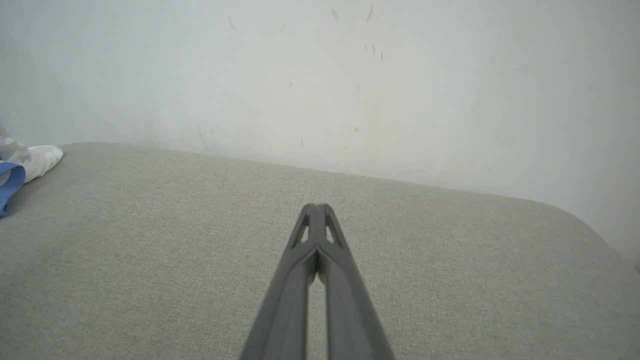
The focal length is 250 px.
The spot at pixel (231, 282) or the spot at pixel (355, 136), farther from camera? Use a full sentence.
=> Between the spot at pixel (231, 282) and the spot at pixel (355, 136), the more distant from the lens is the spot at pixel (355, 136).
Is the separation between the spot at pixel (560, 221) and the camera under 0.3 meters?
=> no
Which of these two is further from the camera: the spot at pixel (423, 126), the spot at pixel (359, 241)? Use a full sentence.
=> Of the spot at pixel (423, 126) and the spot at pixel (359, 241), the camera is farther from the spot at pixel (423, 126).
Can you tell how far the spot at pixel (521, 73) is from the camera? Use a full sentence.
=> The estimated depth of the spot at pixel (521, 73) from the camera is 0.444 meters.
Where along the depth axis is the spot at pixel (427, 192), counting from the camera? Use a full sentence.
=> Measured from the camera, the spot at pixel (427, 192) is 0.435 meters away.
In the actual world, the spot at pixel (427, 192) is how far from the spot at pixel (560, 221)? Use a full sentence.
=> The real-world distance between the spot at pixel (427, 192) and the spot at pixel (560, 221) is approximately 0.227 meters.
